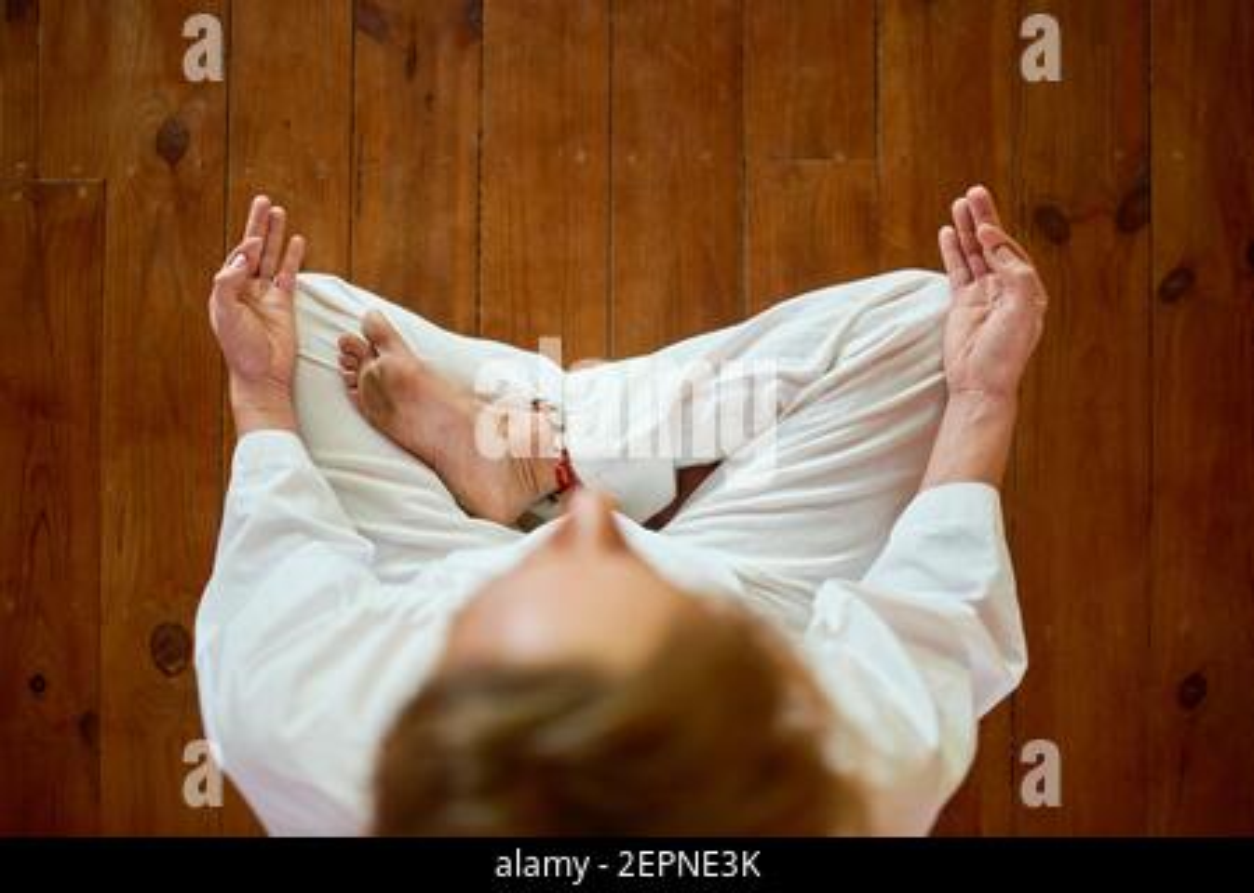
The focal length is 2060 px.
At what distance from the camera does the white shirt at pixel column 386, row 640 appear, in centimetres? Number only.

146.3

